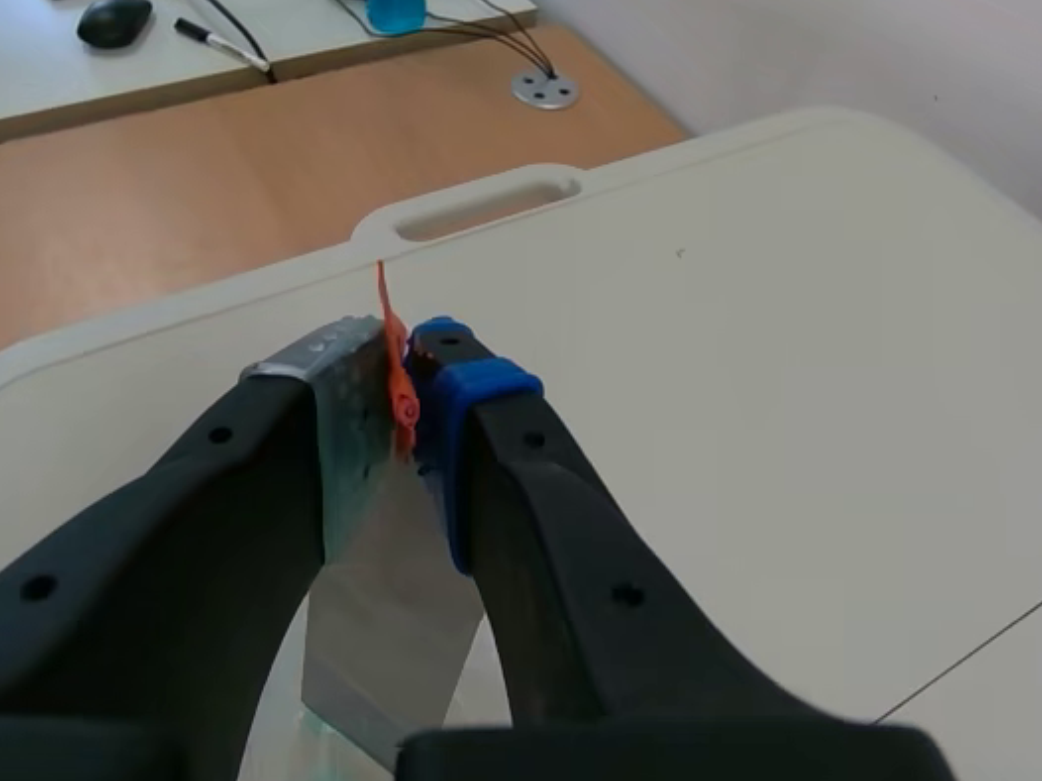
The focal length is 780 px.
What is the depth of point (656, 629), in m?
0.062
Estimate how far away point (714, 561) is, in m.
0.286
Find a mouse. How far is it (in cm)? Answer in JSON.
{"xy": [113, 20], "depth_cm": 81.6}
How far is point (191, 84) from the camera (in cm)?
79.9
